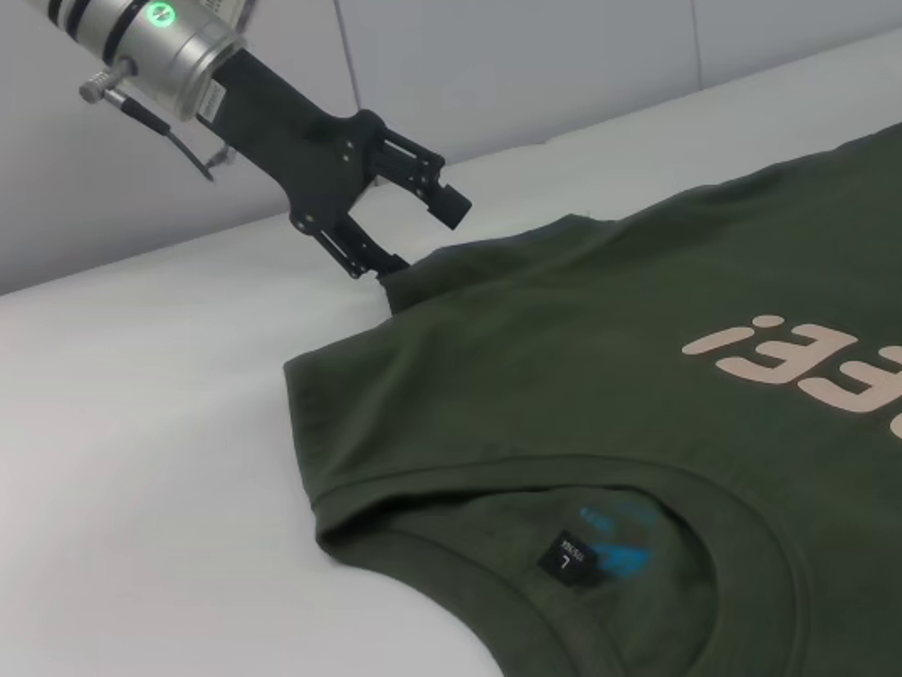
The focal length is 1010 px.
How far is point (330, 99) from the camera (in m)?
0.897
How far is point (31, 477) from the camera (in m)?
0.452
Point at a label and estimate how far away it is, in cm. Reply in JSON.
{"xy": [568, 560], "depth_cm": 30.8}
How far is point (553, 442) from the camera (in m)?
0.383
